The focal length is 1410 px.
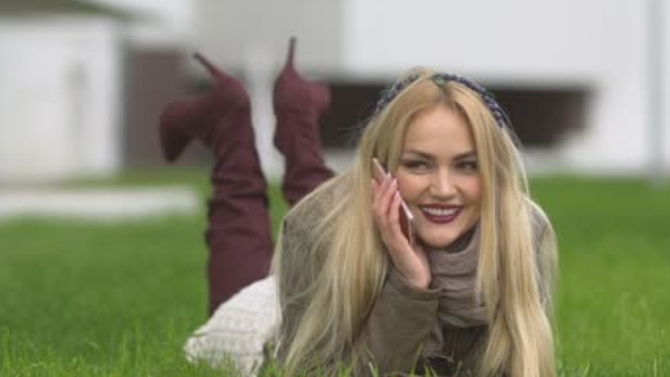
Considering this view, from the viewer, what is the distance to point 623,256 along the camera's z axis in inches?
338

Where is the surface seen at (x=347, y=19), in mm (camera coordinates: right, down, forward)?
(258, -3435, 28832)

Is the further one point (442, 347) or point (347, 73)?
point (347, 73)

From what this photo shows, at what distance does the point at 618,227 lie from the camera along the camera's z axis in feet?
38.6

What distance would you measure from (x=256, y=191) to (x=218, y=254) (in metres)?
0.28

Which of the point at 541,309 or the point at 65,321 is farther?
the point at 65,321

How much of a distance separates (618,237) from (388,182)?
6.96 m

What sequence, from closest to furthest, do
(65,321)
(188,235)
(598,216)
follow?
(65,321)
(188,235)
(598,216)

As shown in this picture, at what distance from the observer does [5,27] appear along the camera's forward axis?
2340 cm

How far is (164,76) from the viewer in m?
30.8

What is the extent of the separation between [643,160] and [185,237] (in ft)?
79.5

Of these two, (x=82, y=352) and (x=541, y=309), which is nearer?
(x=541, y=309)

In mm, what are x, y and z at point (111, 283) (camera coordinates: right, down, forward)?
(-1175, 497, 7436)

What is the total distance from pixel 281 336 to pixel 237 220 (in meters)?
1.06

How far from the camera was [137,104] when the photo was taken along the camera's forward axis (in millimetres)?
30727

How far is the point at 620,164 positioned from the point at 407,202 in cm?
3025

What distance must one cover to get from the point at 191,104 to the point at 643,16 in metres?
28.8

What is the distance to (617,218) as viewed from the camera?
1310cm

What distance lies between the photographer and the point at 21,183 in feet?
71.7

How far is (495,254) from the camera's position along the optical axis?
12.4ft

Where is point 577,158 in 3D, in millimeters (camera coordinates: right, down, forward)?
(5781, -714, 33563)

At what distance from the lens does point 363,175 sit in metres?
3.89

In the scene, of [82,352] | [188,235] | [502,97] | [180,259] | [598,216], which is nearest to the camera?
[82,352]
